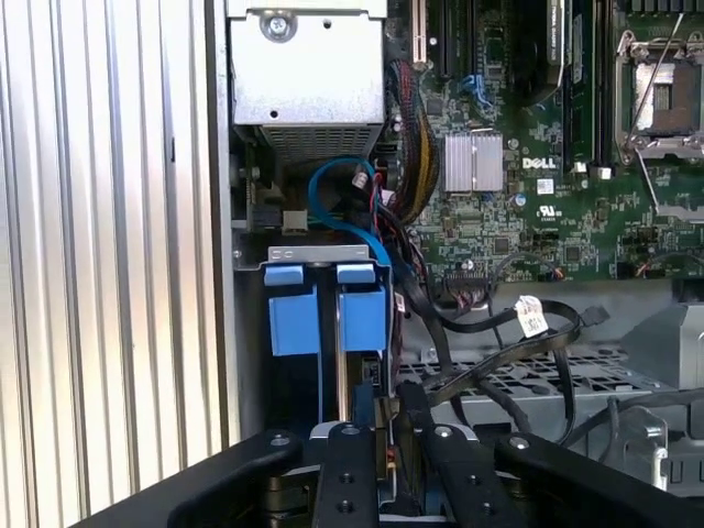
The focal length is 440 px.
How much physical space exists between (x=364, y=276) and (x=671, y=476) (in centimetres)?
24.4

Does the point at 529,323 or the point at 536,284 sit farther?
the point at 536,284

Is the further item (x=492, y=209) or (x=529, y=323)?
(x=492, y=209)

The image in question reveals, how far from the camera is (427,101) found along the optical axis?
1.058 feet

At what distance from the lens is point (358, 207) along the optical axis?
0.853ft

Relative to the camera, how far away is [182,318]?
34.4 cm

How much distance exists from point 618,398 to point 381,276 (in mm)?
177

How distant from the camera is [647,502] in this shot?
0.267 feet

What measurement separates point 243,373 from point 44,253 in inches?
9.02

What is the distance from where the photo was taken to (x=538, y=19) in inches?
10.61

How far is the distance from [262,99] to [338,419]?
14.9cm

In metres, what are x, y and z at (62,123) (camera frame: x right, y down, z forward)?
(-0.222, -0.111, 0.328)

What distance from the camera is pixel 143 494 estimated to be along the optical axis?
0.086 m

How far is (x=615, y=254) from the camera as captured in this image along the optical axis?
0.343m

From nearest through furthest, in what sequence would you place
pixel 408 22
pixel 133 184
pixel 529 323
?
pixel 529 323
pixel 408 22
pixel 133 184

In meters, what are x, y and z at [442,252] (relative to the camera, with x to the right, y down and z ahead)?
(0.068, -0.013, 0.331)

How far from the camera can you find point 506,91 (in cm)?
32.7

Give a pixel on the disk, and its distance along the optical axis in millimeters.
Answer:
(361, 319), 194 millimeters
